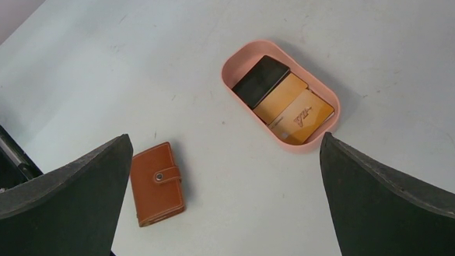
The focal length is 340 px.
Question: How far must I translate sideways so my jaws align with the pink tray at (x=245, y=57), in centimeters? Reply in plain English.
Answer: The arm's lateral step to align the jaws with the pink tray at (x=245, y=57) is 3.0 cm to the right.

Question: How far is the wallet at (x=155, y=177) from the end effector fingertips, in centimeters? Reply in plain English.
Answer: From the end effector fingertips to the wallet at (x=155, y=177) it is 36.0 cm.

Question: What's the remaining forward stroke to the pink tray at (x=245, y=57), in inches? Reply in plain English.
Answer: In the pointing direction, the distance still to close between the jaws and the pink tray at (x=245, y=57) is 12.5 in.

